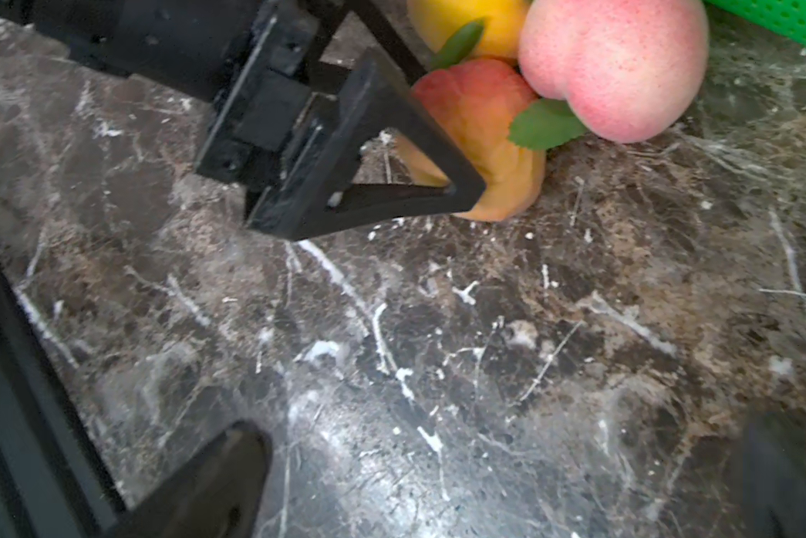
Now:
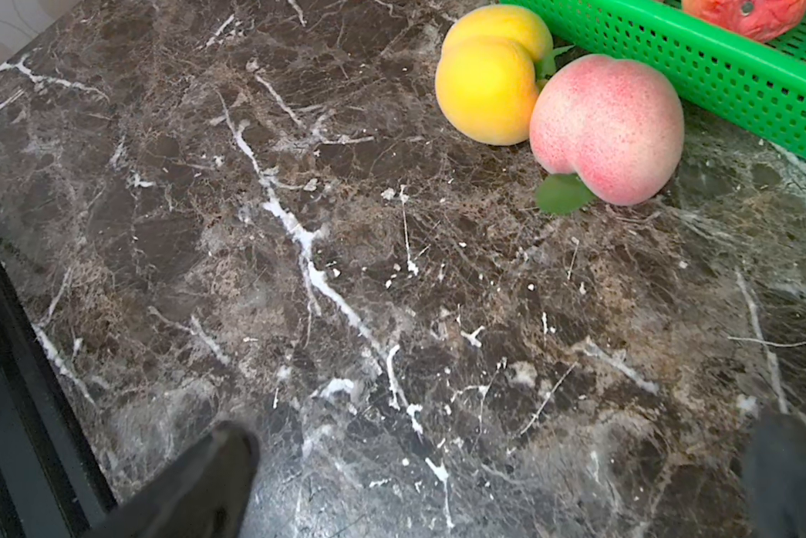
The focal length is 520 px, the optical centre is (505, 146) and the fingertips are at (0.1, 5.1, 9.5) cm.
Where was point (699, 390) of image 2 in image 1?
[724, 351]
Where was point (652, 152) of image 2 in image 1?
[657, 83]
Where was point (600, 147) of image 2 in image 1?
[593, 73]
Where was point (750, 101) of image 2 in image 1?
[793, 2]
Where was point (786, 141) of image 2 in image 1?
out of view
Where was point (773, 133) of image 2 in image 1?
out of view
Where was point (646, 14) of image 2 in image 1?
out of view
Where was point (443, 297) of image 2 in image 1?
[431, 250]
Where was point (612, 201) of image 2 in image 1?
[608, 137]
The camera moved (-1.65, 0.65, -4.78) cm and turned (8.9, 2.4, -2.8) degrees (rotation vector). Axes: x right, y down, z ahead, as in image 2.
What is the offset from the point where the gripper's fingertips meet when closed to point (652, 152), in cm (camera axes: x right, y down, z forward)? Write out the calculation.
In image 1: (657, 83)
Lens distortion: small, but non-square pixels can throw off triangulation
Depth: about 25.9 cm
Right of the camera = (x - centre x) * depth / focal length = (652 - 505) * 25.9 / 520 = 7.3 cm
Down from the camera = (y - centre y) * depth / focal length = (152 - 146) * 25.9 / 520 = 0.3 cm
Offset = (right, down, depth) - fingertips = (7.3, 0.3, 25.9) - (0.1, 5.1, 9.5) = (7.2, -4.8, 16.4) cm
Between the fingers? no
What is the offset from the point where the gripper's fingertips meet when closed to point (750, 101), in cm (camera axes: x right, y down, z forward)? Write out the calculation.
In image 1: (793, 2)
Lens distortion: small, but non-square pixels can throw off triangulation
Depth: about 27.9 cm
Right of the camera = (x - centre x) * depth / focal length = (750 - 505) * 27.9 / 520 = 13.1 cm
Down from the camera = (y - centre y) * depth / focal length = (101 - 146) * 27.9 / 520 = -2.4 cm
Offset = (right, down, depth) - fingertips = (13.1, -2.4, 27.9) - (0.1, 5.1, 9.5) = (13.0, -7.5, 18.4) cm
Between the fingers? no
